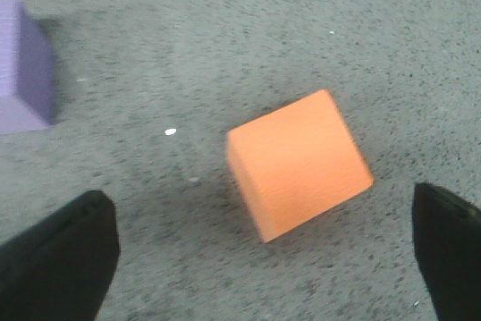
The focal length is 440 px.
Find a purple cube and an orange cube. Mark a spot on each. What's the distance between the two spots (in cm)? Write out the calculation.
Purple cube: pixel (7, 66), depth ≈ 23.1 cm
Orange cube: pixel (298, 162), depth ≈ 22.9 cm
Difference across the image ≈ 16.0 cm
Depth difference = 23.1 − 22.9 = 0.2 cm
Distance = √(difference across the image² + depth difference²) = √(16.0² + 0.2²) = 16.0 cm
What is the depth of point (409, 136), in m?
0.306
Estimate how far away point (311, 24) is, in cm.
32.8
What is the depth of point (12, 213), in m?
0.264
